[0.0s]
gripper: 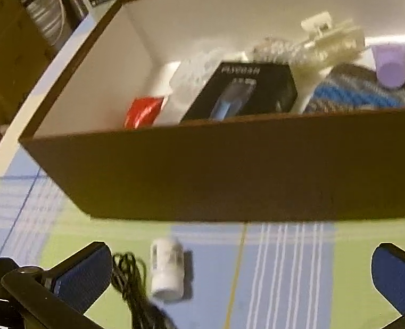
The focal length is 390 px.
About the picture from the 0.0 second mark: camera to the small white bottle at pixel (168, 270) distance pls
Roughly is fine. 12 in.
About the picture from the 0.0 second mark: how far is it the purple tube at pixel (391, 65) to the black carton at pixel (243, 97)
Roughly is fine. 6 in.
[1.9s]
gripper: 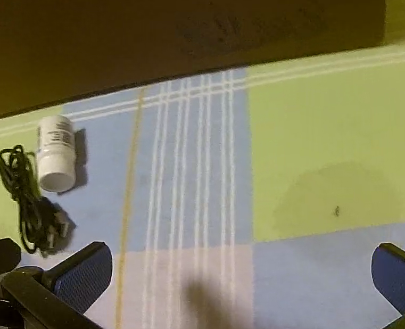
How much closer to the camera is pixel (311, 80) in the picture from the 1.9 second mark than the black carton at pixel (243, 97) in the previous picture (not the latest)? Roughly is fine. 5 in.
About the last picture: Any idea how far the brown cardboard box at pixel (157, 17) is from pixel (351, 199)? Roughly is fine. 6 in.
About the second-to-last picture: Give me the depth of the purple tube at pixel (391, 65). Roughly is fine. 13 in.
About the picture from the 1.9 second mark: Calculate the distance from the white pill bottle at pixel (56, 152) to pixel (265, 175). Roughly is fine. 5 in.
